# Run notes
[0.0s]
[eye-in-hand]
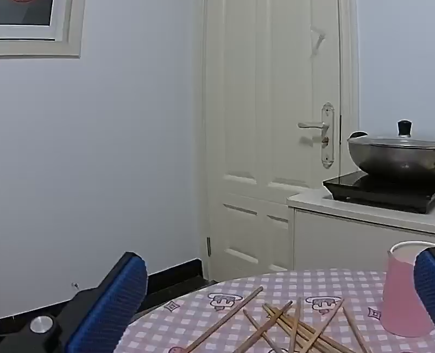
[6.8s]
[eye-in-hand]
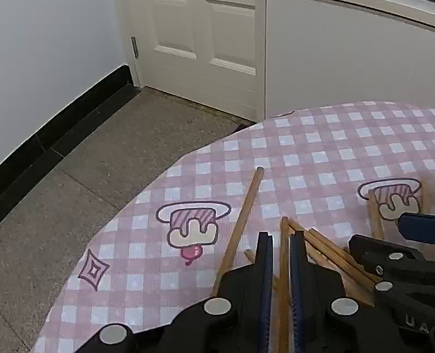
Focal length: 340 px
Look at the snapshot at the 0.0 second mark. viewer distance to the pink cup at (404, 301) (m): 0.34
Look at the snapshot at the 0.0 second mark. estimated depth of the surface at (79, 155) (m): 1.51
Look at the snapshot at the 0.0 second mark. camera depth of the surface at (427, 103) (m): 0.94
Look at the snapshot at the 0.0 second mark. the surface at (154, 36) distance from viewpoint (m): 1.66
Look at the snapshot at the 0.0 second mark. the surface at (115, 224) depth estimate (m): 1.67
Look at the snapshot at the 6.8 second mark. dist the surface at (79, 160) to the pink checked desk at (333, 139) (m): 1.28
